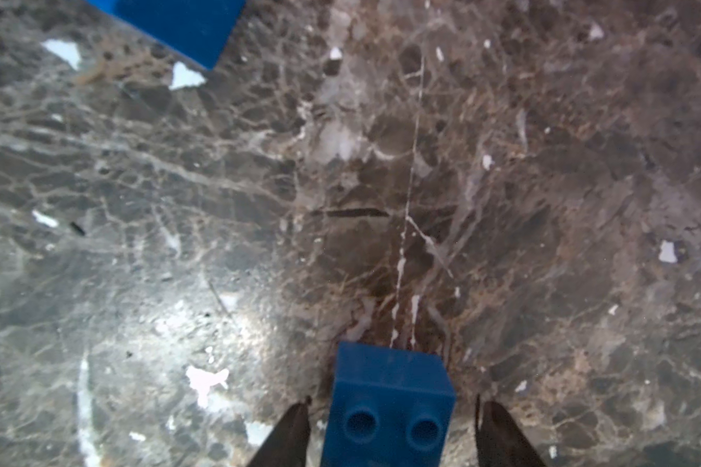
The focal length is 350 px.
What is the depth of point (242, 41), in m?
0.090
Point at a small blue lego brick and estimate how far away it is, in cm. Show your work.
Position in the image: (394, 395)
Endpoints: (328, 418), (445, 436)
Apparent size = √((445 - 328)² + (436 - 418)²) = 118 px
True size ≈ 2.9 cm
Depth = focal length · true size / apparent size = 350 · 2.9 / 118 = 8.6 cm
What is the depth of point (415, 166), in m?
0.100
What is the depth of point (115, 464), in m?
0.105
